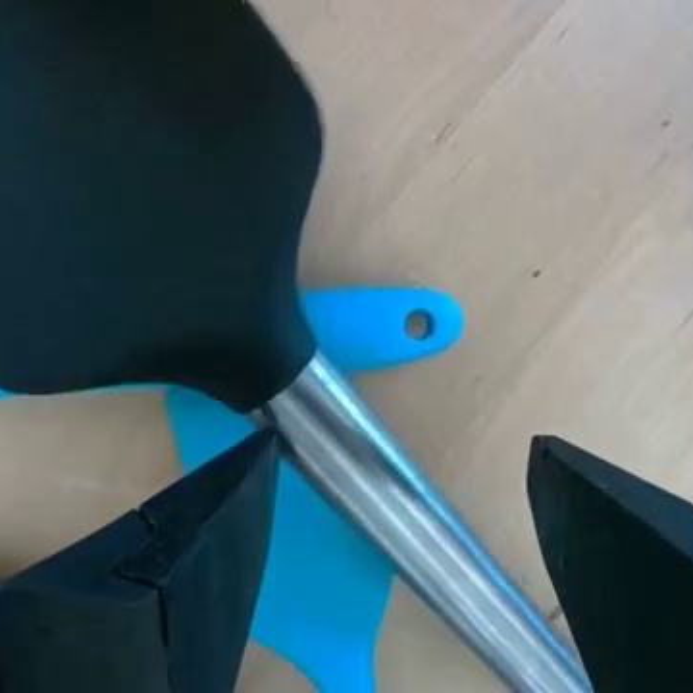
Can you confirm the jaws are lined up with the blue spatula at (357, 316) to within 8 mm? No
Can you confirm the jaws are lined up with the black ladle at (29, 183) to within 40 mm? No
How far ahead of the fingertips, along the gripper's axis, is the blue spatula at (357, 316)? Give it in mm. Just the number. 30
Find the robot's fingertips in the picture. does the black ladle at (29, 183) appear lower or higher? Higher
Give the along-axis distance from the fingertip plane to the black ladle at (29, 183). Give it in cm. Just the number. 0.9
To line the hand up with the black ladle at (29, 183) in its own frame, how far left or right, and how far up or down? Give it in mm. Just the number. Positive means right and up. (-62, 47)
